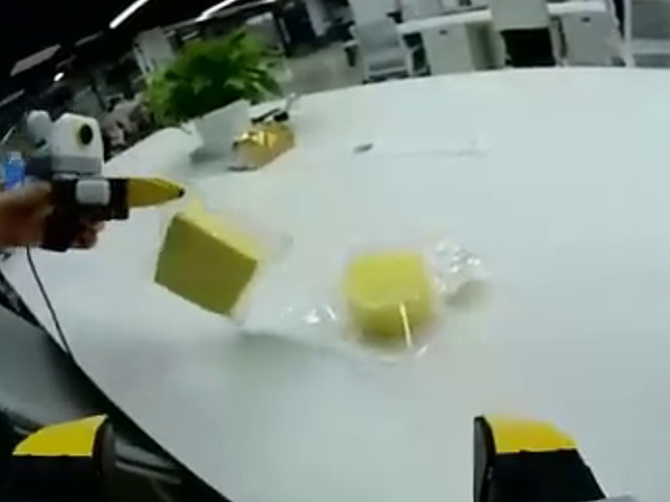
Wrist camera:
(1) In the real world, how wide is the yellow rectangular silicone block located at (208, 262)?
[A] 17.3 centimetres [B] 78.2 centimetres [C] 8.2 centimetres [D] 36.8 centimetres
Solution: [C]
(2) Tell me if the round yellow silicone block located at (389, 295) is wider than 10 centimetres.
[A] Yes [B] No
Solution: [B]
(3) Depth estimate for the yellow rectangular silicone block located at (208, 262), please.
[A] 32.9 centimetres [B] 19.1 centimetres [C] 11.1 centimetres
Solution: [A]
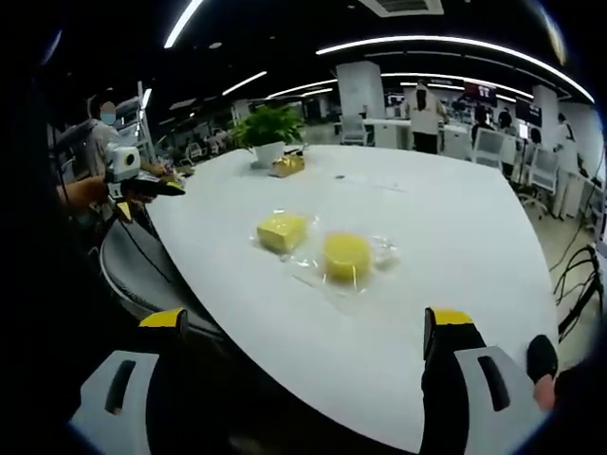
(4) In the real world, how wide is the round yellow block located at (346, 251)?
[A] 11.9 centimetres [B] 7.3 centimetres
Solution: [B]
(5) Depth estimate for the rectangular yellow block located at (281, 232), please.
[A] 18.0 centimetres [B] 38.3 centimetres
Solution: [B]
